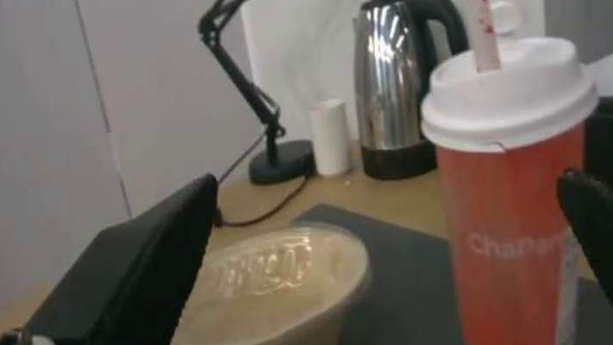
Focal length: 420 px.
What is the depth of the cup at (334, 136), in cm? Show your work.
Physical size ≈ 6.6 cm
Edges: (312, 139), (348, 135)
Size in pixels = √((348 − 312)² + (139 − 135)²) = 36 px
Depth = focal length × physical size / size in pixels = 420 × 6.6 / 36 = 77.0 cm
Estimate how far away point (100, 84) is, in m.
1.10
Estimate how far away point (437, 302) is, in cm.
41.9
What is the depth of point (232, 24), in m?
1.20
